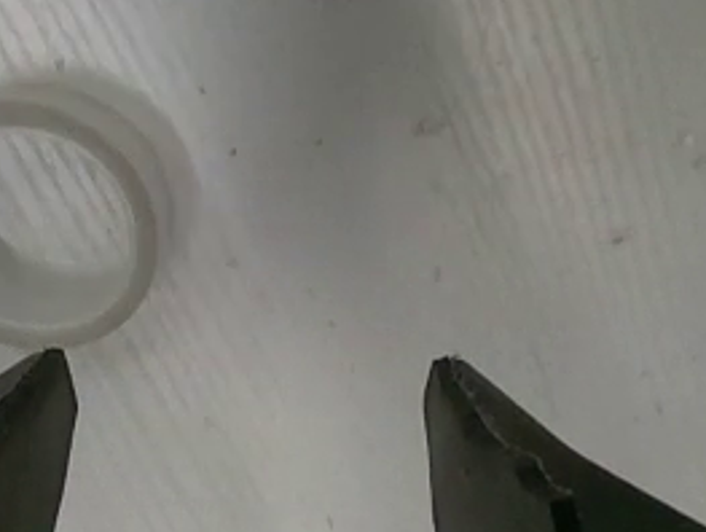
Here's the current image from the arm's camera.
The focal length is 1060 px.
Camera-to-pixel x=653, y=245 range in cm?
22.4 centimetres
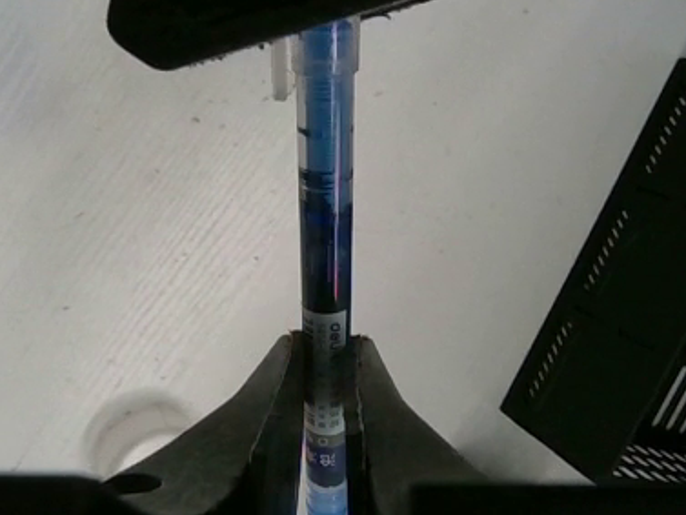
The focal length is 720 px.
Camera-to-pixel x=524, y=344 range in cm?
46.1 centimetres
